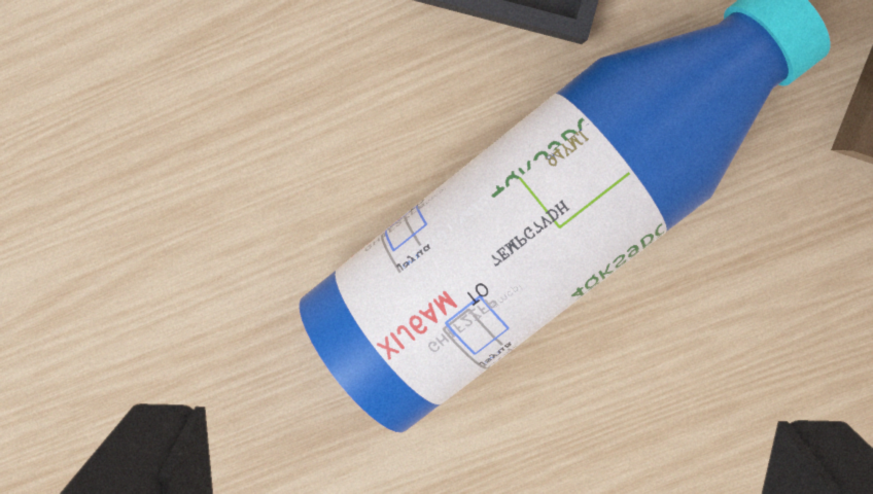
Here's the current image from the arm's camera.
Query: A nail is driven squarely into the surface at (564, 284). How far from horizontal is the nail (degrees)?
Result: Approx. 52 degrees
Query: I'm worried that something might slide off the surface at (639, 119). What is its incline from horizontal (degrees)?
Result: Approx. 19 degrees
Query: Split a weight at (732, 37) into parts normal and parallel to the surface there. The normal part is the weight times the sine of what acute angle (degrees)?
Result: Approx. 48 degrees
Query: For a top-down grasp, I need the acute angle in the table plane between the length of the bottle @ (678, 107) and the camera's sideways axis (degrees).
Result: Approx. 39 degrees
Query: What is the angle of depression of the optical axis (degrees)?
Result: Approx. 82 degrees
